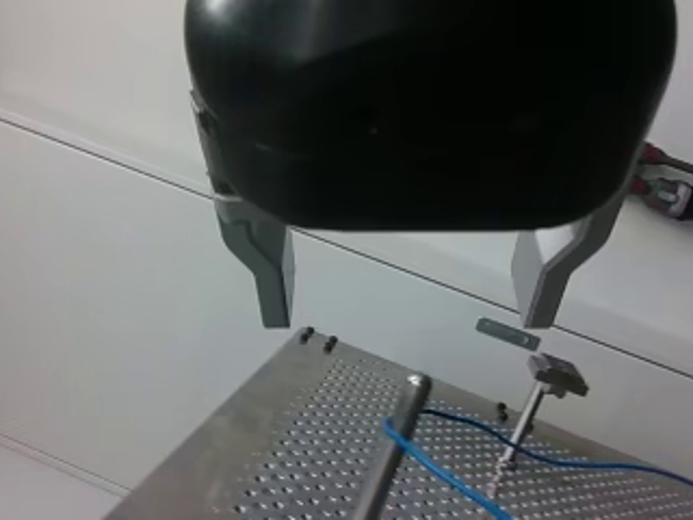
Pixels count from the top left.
Q: How far from the upright post near (386, 464) is pixel (312, 263)?
A: My estimate is 0.94 meters.
Q: Find the distance between the upright post near (386, 464) and the camera.
A: Its depth is about 0.29 meters.
Q: Could you estimate how far pixel (154, 369) is from the camera?
A: 1.35 meters or so.
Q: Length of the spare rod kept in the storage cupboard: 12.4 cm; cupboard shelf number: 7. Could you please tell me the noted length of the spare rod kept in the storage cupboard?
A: The noted length of the spare rod is 12.4 cm.
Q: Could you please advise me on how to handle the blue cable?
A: Please move it gently, without pulling hard or bending it sharply, and make sure it doesn't snag on anything nearby.
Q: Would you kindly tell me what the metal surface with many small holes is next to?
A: The perforated metal surface is next to a plain white panel or wall.
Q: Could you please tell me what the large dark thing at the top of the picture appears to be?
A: It appears to be the smooth black body of the gripper, with a grey finger on each side.
